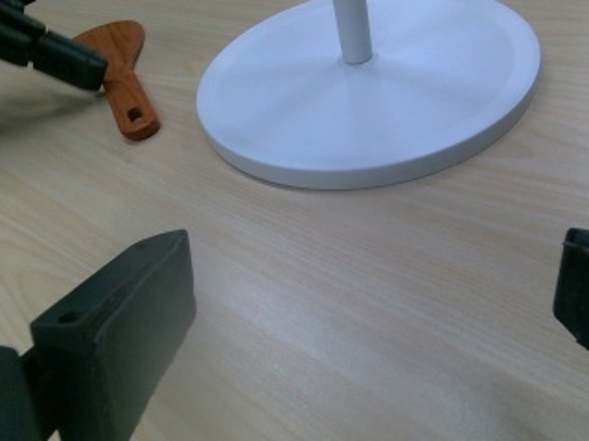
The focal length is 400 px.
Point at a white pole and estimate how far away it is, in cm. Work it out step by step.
Location: (356, 56)
Edges: (339, 33), (368, 29)
Size in pixels = √((368 − 339)² + (33 − 29)²) = 29 px
Physical size ≈ 1.7 cm
Distance = focal length × physical size ÷ size in pixels = 400 × 1.7 ÷ 29 = 23.4 cm
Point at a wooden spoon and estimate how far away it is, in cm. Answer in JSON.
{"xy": [115, 39], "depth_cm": 35.3}
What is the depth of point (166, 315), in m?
0.076
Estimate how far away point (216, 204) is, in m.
0.200
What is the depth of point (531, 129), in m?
0.196
